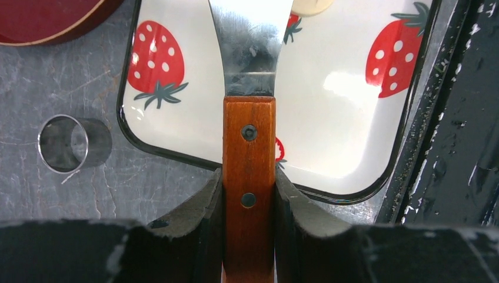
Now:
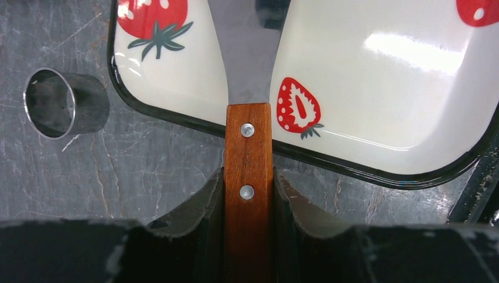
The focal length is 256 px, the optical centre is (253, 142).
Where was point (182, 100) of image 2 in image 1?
[178, 141]
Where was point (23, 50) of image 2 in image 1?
[31, 96]
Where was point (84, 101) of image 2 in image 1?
[94, 141]
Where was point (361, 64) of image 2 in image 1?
[311, 118]
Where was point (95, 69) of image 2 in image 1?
[101, 114]
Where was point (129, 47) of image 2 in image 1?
[134, 99]
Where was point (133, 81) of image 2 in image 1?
[137, 126]
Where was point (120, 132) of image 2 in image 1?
[120, 166]
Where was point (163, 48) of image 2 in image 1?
[163, 100]
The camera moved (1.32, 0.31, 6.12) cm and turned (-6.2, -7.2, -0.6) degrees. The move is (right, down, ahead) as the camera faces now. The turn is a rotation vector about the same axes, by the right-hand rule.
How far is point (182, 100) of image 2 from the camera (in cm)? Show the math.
In image 1: (178, 141)
Lens distortion: small
Corrected for the turn = (178, 141) rotated by (6.2, 7.2, 0.6) degrees = (212, 113)
Shift in x = 212 - 182 = 30 px
Pixels from centre = 212 - 253 = -41 px
Depth = (focal length * move right - pixels from centre * move ahead) / shift = (256 * 1.32 - (-41) * 6.12) / 30 = (337.92 - (-250.92)) / 30 = 588.84 / 30 = 19.6 cm
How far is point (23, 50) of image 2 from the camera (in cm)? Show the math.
In image 1: (31, 96)
Lens distortion: small
Corrected for the turn = (31, 96) rotated by (6.2, 7.2, 0.6) degrees = (78, 70)
Shift in x = 78 - 23 = 55 px
Pixels from centre = 78 - 253 = -175 px
Depth = (focal length * move right - pixels from centre * move ahead) / shift = (256 * 1.32 - (-175) * 6.12) / 55 = (337.92 - (-1071)) / 55 = 1408.92 / 55 = 25.6 cm
